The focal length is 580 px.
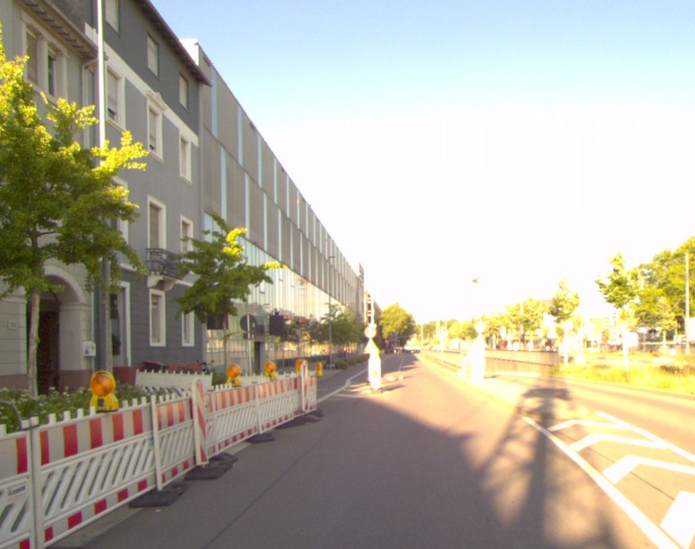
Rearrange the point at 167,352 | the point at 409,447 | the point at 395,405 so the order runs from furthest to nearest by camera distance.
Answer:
the point at 167,352 > the point at 395,405 > the point at 409,447

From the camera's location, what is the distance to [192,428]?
24.4ft

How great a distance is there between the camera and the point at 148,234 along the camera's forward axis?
978 inches

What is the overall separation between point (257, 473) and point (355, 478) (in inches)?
61.6

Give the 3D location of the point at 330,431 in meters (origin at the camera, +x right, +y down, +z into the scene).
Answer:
(-0.29, 3.29, 12.00)

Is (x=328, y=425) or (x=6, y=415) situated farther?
(x=328, y=425)

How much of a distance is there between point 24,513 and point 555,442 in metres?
7.65

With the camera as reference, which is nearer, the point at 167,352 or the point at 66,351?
the point at 66,351

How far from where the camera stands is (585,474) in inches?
267

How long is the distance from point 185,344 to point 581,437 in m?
21.6

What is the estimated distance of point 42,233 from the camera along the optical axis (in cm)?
1108

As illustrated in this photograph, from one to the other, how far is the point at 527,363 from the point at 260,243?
21.1m

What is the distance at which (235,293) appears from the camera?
20216mm

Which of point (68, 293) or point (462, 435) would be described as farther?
point (68, 293)

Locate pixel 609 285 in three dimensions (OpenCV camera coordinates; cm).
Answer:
(1223, 43, 2562)

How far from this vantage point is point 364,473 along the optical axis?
25.1 feet

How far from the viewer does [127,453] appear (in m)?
5.87

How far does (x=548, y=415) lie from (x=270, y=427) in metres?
5.91

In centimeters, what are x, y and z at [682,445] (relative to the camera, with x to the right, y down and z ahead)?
(525, 264, 815)

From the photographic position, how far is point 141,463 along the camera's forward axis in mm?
6148

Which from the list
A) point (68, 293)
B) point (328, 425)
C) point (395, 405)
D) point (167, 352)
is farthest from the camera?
point (167, 352)

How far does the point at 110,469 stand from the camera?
559cm

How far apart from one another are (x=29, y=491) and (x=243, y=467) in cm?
442
